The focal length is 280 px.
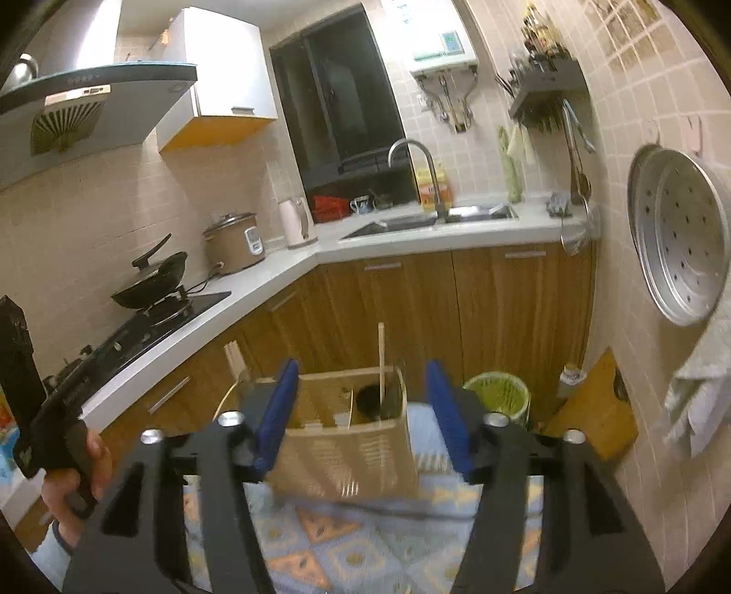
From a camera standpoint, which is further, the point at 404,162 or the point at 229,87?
the point at 404,162

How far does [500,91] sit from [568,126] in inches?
28.14

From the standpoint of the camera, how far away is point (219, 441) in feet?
0.211

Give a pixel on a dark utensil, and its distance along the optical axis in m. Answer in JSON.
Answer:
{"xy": [372, 402], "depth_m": 0.257}

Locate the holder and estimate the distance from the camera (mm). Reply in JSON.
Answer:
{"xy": [347, 448], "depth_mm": 218}

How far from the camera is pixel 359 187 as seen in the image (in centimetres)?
156.4

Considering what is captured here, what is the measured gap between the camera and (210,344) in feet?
2.196

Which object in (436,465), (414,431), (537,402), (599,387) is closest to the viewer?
(436,465)

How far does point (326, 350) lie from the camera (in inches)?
45.57

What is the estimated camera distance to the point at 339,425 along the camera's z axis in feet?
0.988

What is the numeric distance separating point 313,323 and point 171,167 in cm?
103.2

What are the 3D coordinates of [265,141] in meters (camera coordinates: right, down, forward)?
(-0.561, -0.887, 1.348)

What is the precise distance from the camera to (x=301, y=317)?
102.7 centimetres

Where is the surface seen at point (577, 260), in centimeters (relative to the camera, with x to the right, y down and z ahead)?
(69.3, -12.2, 72.3)

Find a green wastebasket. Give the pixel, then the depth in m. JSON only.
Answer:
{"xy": [498, 393], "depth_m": 0.998}

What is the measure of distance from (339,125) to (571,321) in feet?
5.092

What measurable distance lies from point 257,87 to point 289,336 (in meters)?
1.238

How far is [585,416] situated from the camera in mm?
571

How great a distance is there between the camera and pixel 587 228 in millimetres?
599

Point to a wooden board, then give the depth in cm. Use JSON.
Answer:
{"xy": [594, 411], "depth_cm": 53.7}

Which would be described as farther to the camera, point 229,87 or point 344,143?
point 344,143
